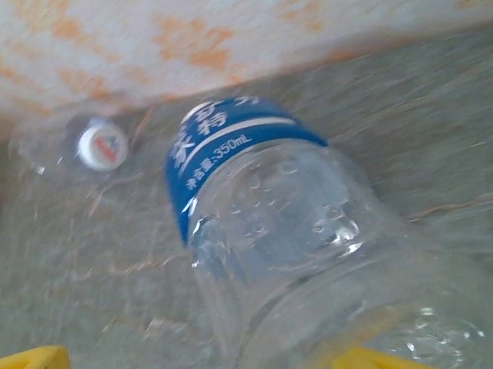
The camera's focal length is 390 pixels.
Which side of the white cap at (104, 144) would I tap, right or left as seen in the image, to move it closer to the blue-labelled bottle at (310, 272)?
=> left
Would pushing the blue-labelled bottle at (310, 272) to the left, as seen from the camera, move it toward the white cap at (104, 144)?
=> yes
